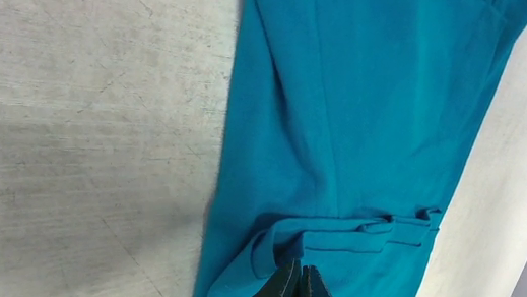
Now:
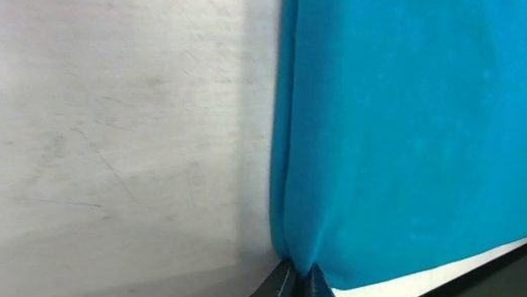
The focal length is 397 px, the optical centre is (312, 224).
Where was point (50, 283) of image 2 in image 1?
out of view
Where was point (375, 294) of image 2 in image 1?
out of view
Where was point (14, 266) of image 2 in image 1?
out of view
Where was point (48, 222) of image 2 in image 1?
out of view
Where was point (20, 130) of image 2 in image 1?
out of view
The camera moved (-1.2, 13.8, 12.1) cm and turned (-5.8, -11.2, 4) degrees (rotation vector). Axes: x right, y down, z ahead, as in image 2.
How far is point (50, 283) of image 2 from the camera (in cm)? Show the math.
Same point in image 1: out of view, so can't triangulate
Depth by eye ≈ 10.0 cm
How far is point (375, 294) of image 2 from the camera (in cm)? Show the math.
Same point in image 1: out of view, so can't triangulate
Depth by eye ≈ 19.3 cm
